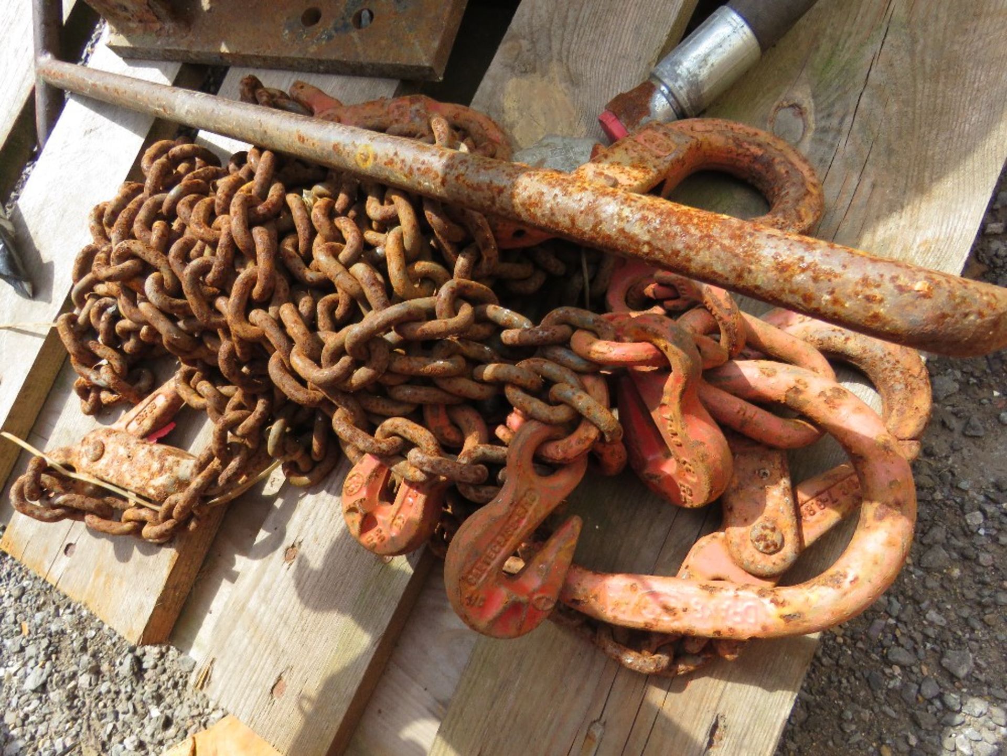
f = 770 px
> From the camera's point of view, which is nearer: the spot at (576, 24) or the orange painted hook at (504, 537)?
The orange painted hook at (504, 537).
> Please report the distance between the lens and the spot at (561, 415).
Looks like 475 mm.
> Give me the direct distance from the orange painted hook at (504, 537) to the spot at (764, 276).
They're about 217 mm apart.
> What's the depth of the lifting chain at (478, 387) in this frame?
510 mm, roughly.
> How far is it from the lifting chain at (478, 387) over to the spot at (534, 496)?
Close to 83 mm.
> how far away is the spot at (764, 276) from the camera in this shot
About 373 mm from the camera.
> 230 mm — is the spot at (534, 496) closer than that to the camera?
nope
